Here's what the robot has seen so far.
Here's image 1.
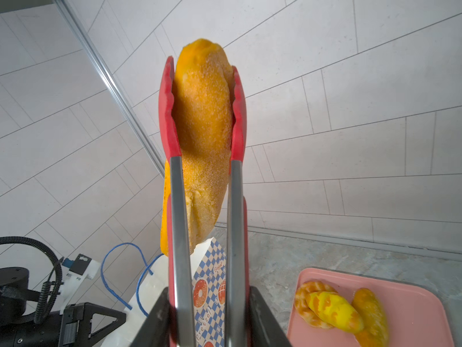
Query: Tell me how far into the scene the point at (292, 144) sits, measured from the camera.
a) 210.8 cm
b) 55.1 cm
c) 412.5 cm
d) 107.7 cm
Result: b
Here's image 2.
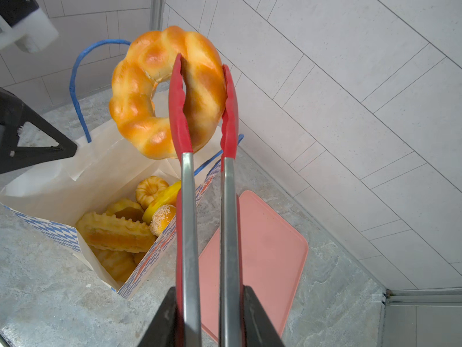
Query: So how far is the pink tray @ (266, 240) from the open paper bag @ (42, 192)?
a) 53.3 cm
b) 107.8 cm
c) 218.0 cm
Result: a
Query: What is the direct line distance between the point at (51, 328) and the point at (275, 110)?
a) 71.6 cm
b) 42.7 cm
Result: a
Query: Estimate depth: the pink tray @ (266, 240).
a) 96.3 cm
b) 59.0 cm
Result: b
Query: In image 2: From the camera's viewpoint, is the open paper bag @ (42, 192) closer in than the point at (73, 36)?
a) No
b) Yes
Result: b
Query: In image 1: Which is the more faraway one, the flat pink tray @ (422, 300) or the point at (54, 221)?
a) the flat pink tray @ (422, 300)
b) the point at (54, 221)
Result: b
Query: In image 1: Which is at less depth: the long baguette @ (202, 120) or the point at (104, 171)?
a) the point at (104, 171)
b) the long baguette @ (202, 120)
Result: b
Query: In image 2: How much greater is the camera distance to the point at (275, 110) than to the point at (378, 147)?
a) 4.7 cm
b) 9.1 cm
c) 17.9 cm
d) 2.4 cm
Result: b
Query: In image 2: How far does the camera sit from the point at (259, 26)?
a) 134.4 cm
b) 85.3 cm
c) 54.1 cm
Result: c
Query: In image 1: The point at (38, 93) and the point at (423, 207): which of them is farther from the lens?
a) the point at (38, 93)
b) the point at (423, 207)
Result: a
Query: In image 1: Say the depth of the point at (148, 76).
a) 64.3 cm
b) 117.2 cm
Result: a
